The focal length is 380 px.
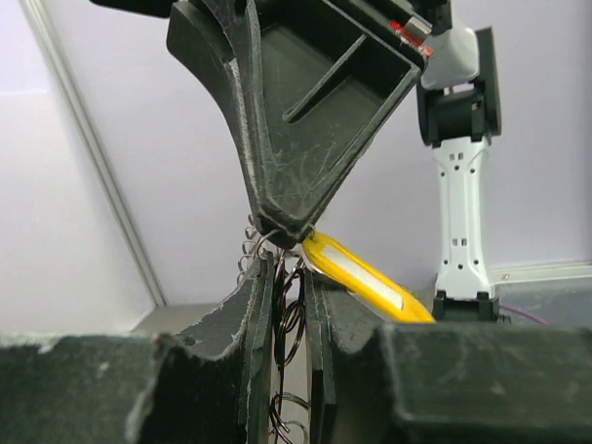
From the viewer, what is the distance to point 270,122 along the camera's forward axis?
0.112 m

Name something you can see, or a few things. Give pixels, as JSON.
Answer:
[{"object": "yellow key", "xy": [363, 277]}, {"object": "silvery wire-loop keyring", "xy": [289, 425]}]

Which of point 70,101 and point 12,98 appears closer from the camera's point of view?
point 12,98

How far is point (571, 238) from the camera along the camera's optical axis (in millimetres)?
684

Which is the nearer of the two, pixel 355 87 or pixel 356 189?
pixel 355 87

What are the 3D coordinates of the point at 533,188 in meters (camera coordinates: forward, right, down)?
(0.673, 0.425, -0.059)

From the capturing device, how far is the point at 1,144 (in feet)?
2.380

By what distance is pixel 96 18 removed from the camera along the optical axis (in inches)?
31.21

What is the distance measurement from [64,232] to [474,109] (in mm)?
813

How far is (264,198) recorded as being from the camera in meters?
0.101

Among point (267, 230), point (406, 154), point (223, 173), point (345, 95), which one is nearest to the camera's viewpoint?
point (267, 230)

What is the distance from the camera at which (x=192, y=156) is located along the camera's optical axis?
84.3 centimetres

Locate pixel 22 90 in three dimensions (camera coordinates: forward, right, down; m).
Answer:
(0.773, -0.552, -0.266)

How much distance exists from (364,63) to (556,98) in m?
0.636

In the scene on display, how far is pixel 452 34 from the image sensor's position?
1.114ft

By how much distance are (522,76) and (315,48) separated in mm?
624

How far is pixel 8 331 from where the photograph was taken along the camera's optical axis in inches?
27.29

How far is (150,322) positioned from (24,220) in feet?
1.181
